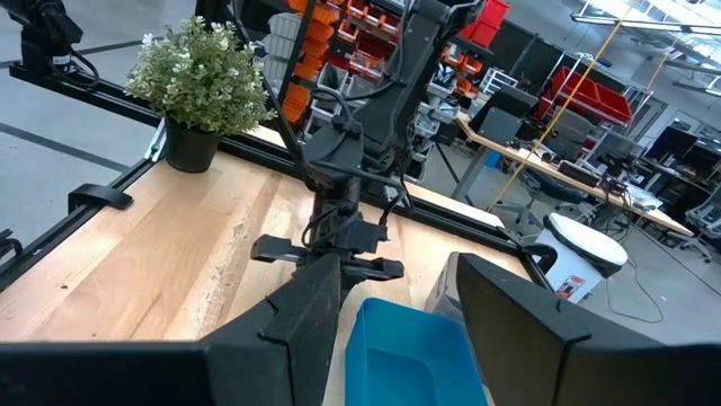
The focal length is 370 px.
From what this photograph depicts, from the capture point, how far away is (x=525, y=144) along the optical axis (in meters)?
2.492

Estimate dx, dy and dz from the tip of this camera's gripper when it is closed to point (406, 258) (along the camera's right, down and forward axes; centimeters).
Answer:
(6.4, 7.4, 50.7)

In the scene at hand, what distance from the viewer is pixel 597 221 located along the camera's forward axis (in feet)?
9.454

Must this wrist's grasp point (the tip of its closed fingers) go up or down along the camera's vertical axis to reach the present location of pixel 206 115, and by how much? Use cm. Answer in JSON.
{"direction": "up", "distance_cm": 13.5}

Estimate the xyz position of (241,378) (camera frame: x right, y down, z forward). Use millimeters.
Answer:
(-14, 20, 41)

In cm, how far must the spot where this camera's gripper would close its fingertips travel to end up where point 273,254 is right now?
31.8

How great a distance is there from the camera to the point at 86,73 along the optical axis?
2.148 feet

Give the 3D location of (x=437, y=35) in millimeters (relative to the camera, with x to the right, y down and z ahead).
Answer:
(95, -211, 453)

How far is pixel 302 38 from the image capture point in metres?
2.463

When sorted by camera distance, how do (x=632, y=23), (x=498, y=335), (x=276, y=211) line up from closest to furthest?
(x=498, y=335)
(x=276, y=211)
(x=632, y=23)

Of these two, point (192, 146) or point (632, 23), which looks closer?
point (192, 146)

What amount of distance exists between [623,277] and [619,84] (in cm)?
277.0

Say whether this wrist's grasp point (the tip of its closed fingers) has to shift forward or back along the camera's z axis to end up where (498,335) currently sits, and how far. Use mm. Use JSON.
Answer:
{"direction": "back", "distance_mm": 30}

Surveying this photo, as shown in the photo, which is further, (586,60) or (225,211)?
(586,60)

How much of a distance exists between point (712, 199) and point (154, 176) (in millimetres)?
6624

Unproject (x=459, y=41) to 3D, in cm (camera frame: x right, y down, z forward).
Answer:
(55.3, -92.7, 206.3)

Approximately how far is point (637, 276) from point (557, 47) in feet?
9.686

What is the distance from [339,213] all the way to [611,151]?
11.911 feet

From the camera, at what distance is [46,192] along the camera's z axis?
5.062ft

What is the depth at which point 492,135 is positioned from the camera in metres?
2.284

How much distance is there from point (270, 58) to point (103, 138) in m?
1.168

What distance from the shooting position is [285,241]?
421mm

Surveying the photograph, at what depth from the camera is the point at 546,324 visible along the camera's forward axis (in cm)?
6.3

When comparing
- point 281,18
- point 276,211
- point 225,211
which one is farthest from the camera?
point 281,18

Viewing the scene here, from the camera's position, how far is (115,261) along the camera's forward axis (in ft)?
1.260

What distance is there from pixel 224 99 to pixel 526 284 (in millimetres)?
488

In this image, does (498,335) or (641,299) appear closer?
(498,335)
